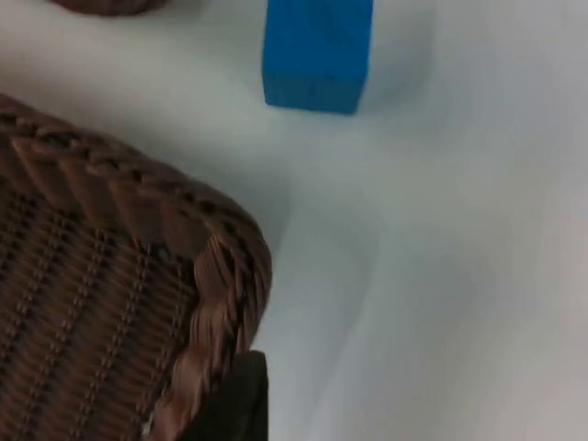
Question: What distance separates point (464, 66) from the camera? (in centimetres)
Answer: 30.7 cm.

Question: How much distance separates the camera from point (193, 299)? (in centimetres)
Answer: 27.5 cm.

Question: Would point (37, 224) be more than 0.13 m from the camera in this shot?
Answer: Yep.

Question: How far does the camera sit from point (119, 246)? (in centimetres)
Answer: 27.8 cm.

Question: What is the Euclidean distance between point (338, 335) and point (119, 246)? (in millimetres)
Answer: 119 mm.

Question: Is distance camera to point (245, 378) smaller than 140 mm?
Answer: Yep.

